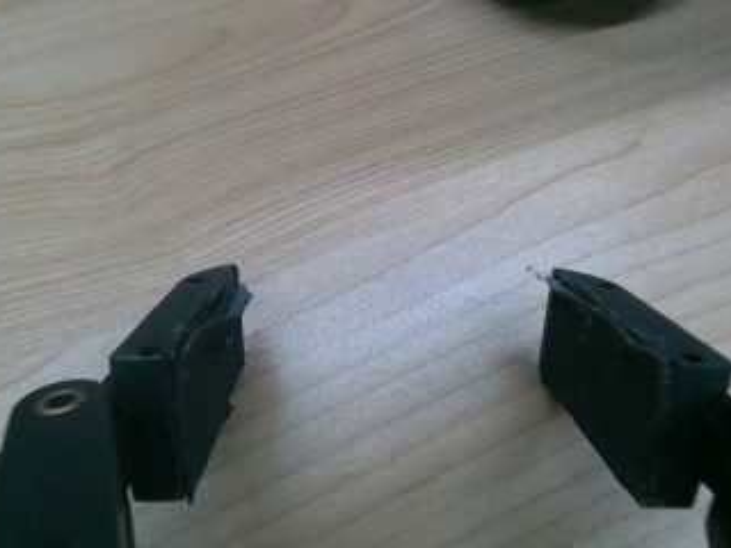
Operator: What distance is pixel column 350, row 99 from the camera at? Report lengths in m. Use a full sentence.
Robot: The camera's distance to pixel column 350, row 99 comes out to 0.149 m.
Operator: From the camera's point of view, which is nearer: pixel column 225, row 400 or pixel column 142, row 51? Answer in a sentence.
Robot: Of pixel column 225, row 400 and pixel column 142, row 51, the one in front from the camera's view is pixel column 225, row 400.
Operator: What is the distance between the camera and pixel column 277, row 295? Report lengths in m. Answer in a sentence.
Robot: From the viewpoint of this photo, pixel column 277, row 295 is 0.116 m away.
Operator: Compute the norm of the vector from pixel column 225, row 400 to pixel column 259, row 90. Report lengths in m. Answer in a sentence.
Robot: Taking depth into account, pixel column 225, row 400 and pixel column 259, row 90 are 0.103 m apart.
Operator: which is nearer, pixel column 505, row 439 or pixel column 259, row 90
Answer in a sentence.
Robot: Of pixel column 505, row 439 and pixel column 259, row 90, the lower depth value goes to pixel column 505, row 439.
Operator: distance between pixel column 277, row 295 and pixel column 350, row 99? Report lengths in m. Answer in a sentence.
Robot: A straight line from pixel column 277, row 295 to pixel column 350, row 99 would be 0.068 m long.
